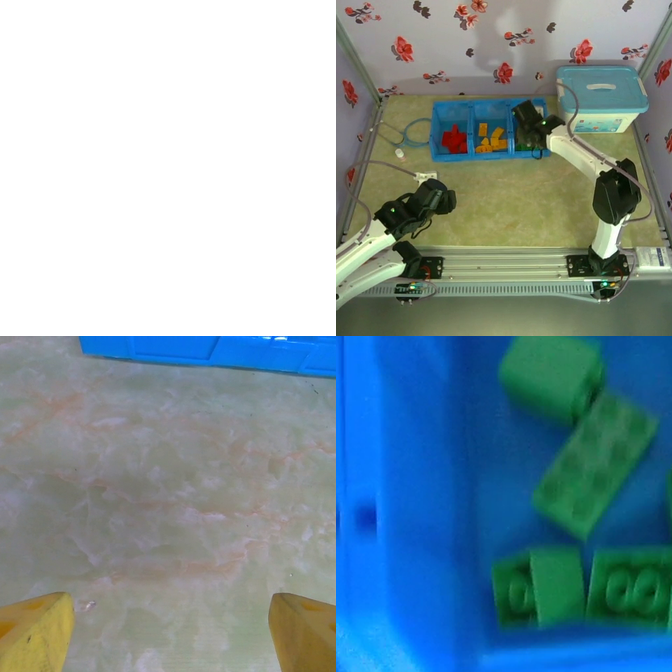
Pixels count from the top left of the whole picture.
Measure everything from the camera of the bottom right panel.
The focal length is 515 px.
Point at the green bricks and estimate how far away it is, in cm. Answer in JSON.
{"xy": [600, 464], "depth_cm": 23.7}
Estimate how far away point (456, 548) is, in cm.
22.0
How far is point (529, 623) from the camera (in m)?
0.229
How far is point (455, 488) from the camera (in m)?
0.229
